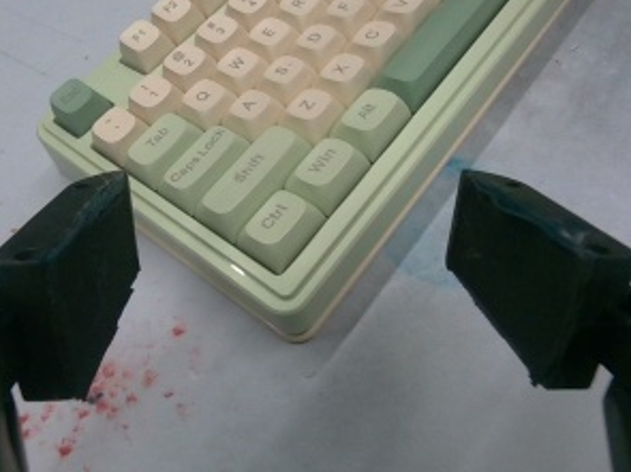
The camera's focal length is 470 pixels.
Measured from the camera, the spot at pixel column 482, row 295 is 10.1 centimeters away.
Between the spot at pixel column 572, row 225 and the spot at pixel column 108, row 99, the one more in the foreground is the spot at pixel column 572, row 225.
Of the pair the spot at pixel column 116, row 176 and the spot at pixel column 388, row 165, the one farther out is the spot at pixel column 388, row 165.
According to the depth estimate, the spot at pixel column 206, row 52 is 17.6 centimeters from the camera.
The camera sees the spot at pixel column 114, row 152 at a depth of 16.0 centimeters.
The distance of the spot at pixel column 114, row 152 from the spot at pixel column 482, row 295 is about 12.9 centimeters.
